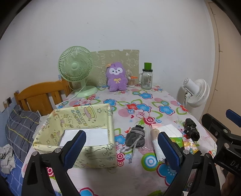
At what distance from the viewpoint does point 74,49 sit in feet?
1.267

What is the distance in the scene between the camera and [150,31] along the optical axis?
53.4cm

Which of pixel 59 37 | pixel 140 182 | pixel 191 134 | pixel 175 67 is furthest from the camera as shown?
pixel 175 67

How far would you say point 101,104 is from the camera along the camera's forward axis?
27.2 centimetres

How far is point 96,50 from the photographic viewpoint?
586 mm

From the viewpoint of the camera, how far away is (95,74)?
68.4cm

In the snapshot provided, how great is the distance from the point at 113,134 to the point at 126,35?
2.279ft

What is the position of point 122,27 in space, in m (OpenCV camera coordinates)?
(0.007, -0.582, 0.513)

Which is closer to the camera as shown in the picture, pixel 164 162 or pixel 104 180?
pixel 104 180

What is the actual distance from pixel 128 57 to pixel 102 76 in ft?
0.818

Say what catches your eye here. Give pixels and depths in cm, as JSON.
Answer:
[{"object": "desk", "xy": [105, 179], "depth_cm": 16.4}]

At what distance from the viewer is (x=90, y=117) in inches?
11.19

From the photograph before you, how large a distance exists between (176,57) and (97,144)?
34.76 inches

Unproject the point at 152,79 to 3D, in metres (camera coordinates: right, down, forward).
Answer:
(0.213, -0.179, 0.603)

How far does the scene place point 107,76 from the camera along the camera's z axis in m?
0.617

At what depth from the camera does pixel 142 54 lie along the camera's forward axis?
0.634m

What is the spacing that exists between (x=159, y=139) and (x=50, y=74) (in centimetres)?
88.8

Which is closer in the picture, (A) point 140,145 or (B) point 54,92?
(A) point 140,145
